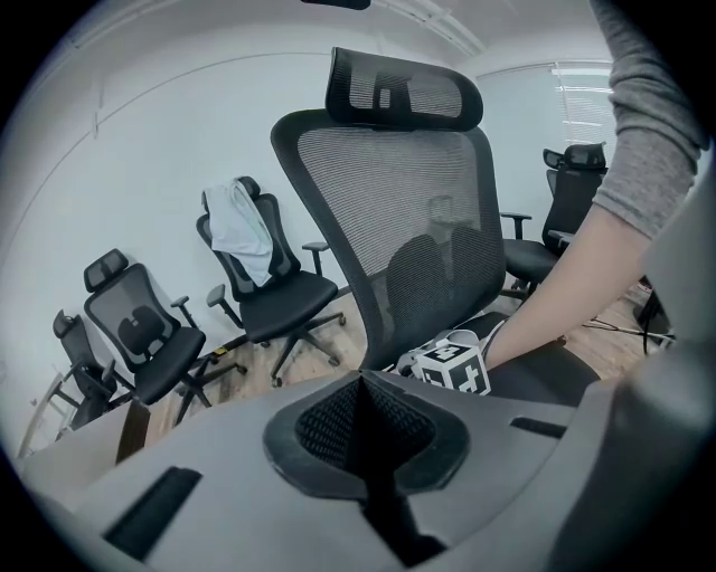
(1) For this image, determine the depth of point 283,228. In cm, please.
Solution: Estimated at 107.7 centimetres.
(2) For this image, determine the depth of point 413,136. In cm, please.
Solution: Estimated at 26.5 centimetres.
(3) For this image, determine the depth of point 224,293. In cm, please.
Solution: Estimated at 64.7 centimetres.
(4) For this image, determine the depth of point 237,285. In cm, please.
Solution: Estimated at 90.3 centimetres.
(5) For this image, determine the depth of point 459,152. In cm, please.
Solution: Estimated at 29.2 centimetres.
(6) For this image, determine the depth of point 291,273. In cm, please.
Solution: Estimated at 109.1 centimetres.
